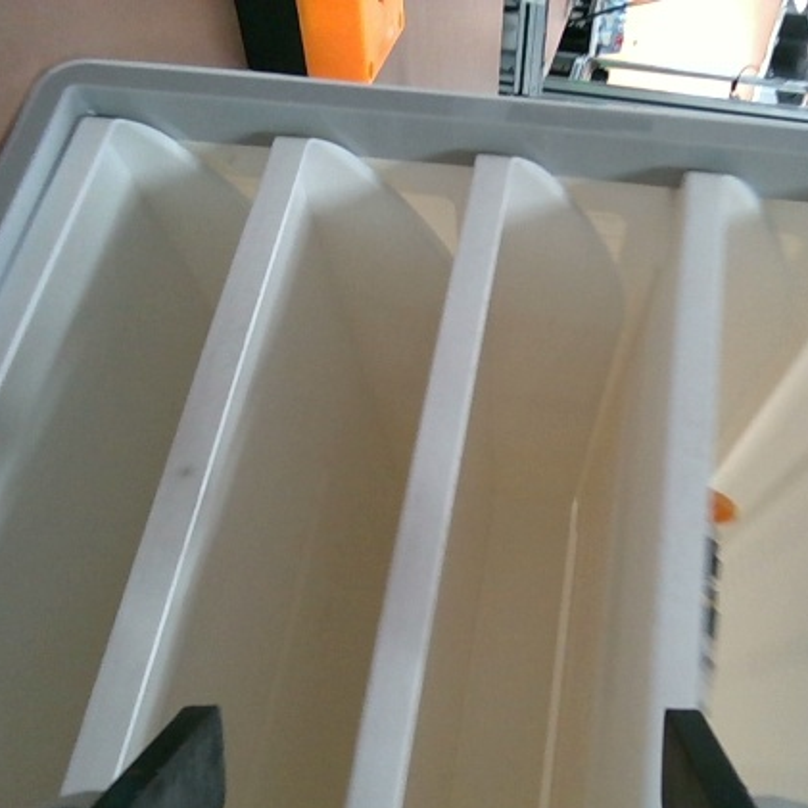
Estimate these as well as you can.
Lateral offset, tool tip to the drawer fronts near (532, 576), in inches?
right by 1.5
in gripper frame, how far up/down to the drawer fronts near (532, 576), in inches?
down by 1.5
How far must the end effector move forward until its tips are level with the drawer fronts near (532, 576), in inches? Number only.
13.1
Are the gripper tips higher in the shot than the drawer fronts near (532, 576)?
no
